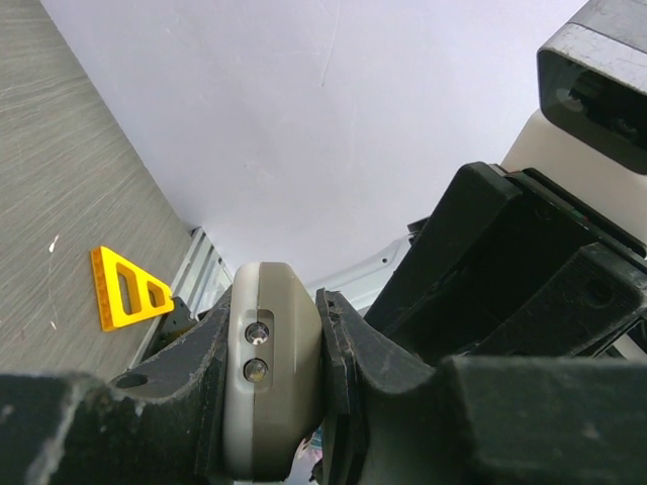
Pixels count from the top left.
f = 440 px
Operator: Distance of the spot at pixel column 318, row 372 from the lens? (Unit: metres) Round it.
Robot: 0.10 metres.
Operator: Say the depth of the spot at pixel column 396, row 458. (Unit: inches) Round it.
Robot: 2 inches.
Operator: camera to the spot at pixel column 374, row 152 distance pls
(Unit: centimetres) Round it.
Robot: 75 centimetres.
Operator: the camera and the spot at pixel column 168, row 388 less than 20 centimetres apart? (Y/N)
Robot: Y.
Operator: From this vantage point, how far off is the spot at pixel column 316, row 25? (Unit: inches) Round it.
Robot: 26 inches.
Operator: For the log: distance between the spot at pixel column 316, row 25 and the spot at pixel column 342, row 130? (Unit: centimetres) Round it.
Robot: 16 centimetres.
